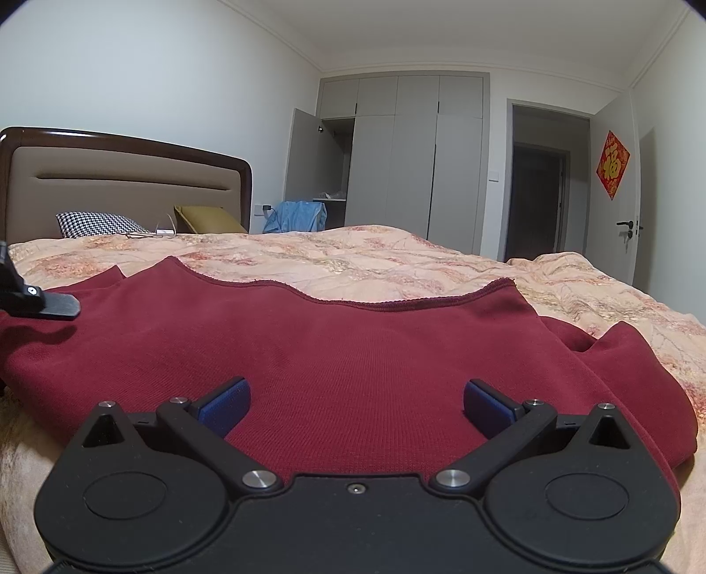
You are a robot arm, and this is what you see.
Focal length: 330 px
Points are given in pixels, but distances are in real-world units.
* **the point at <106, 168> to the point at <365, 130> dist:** 2.38 metres
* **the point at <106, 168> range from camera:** 1.17 metres
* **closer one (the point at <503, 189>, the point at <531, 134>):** the point at <503, 189>
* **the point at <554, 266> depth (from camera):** 1.10 metres
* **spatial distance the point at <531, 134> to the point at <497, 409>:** 4.19 metres
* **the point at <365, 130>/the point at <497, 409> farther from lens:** the point at <365, 130>
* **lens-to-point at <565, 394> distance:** 0.14 metres
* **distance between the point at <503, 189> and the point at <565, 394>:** 2.84 metres
